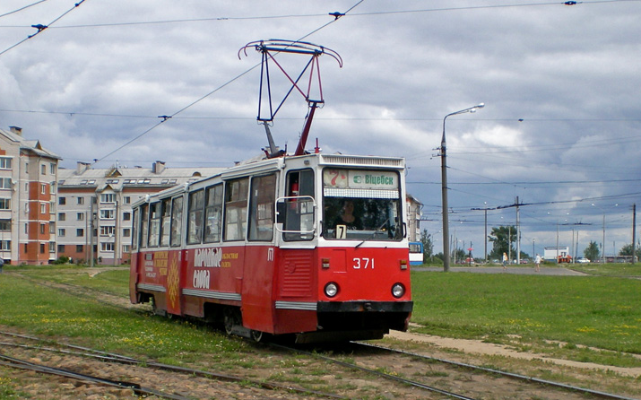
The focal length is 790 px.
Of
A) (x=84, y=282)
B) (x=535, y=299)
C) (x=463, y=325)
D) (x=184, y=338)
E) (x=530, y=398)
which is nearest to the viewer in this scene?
(x=530, y=398)

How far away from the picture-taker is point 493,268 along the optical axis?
71.9 m

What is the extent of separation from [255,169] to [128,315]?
966 centimetres

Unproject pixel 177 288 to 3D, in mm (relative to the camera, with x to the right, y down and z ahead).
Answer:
(-3455, 2129, 18997)

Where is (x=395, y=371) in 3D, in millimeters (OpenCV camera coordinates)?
(1130, 2578, 11856)

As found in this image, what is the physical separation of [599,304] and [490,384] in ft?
57.3

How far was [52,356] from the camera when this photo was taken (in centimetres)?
1358

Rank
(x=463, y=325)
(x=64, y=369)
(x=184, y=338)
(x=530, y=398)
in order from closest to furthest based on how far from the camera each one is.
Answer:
(x=530, y=398) → (x=64, y=369) → (x=184, y=338) → (x=463, y=325)

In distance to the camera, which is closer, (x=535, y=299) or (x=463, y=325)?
(x=463, y=325)

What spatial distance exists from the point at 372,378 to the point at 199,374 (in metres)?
2.51

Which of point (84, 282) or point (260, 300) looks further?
point (84, 282)

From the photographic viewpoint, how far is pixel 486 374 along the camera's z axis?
11.7 meters

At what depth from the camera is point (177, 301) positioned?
18.9 metres

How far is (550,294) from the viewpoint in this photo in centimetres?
3214

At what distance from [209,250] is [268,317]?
3.41m

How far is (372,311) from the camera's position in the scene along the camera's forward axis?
13.4m

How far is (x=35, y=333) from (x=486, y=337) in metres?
9.94

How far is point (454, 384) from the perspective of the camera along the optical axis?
1080 cm

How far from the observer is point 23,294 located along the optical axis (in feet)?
101

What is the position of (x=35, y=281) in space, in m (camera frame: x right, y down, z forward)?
(-16.44, 4.68, 45.44)

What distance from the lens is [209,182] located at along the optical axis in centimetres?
1697

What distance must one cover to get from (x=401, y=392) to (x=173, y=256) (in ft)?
34.2

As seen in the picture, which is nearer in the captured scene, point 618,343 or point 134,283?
point 618,343
